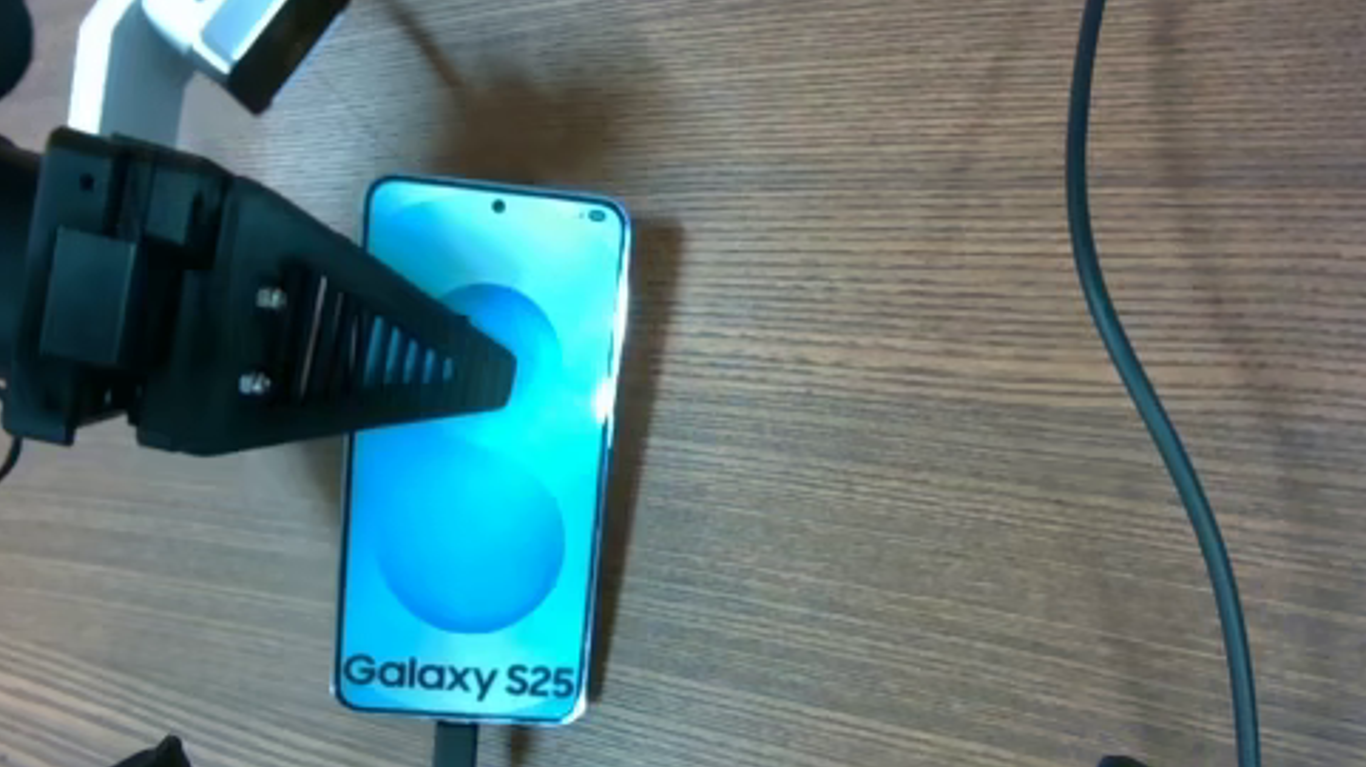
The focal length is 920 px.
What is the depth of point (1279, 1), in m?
0.200
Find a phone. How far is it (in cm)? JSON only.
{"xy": [472, 490], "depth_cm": 25.1}
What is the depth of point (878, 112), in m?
0.235
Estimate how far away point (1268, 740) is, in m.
0.199
